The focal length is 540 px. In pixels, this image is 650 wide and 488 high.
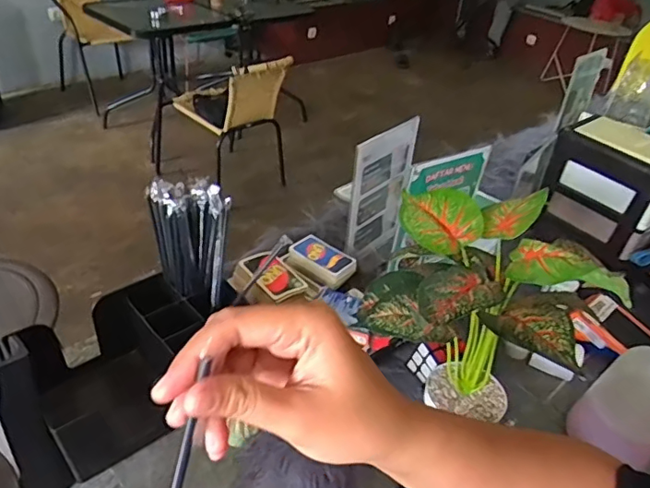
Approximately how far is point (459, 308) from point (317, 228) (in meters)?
0.458

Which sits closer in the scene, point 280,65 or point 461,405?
point 461,405

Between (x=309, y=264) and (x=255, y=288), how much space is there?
9.3 cm

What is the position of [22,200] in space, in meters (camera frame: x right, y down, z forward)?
(-1.324, -0.188, 2.391)

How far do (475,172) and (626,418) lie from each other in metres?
0.375

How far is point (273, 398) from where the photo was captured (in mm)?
235

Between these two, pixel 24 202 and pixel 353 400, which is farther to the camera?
pixel 24 202

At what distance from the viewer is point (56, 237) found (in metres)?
2.392

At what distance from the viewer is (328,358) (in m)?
0.247

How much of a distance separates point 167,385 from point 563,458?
24.8 centimetres

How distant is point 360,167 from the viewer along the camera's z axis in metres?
0.765

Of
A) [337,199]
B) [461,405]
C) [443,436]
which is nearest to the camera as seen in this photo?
[443,436]

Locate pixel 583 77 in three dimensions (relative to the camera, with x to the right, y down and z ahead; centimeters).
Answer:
(59.9, -38.4, 127.8)

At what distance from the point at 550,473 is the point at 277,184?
2577mm

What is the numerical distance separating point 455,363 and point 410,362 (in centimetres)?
10.2

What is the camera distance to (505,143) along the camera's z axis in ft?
4.269

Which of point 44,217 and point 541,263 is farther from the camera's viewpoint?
point 44,217

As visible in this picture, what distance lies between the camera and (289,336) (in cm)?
24.5

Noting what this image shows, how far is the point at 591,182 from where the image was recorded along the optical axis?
2.809ft

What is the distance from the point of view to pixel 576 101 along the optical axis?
1326 millimetres

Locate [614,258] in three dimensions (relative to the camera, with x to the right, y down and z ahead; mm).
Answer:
(460, 24, 867)

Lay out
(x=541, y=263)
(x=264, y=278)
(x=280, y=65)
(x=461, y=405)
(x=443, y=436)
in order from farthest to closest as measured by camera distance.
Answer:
(x=280, y=65) > (x=264, y=278) > (x=461, y=405) > (x=541, y=263) > (x=443, y=436)

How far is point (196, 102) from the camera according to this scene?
2384 mm
